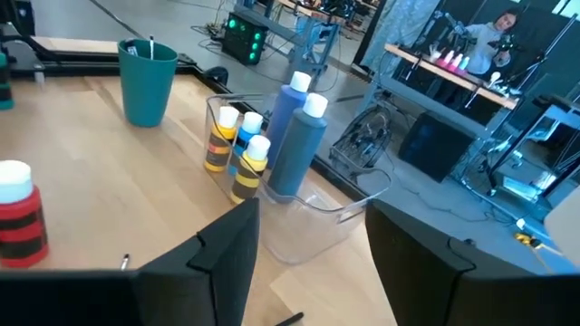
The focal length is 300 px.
Relative to the teal cup, tell me if the blue bottle at pixel (306, 126) is right or left in the image.
right
which direction should the gripper slide sideways so it gets farther from the yellow paint bottle at pixel (222, 136)?
right
Vertical direction only, in the image: which way is the blue bottle at pixel (306, 126) from the teal cup, up or down?
down
In this photo, which way must the yellow paint bottle at pixel (222, 136) travel vertically to reach the teal cup: up or down?
up
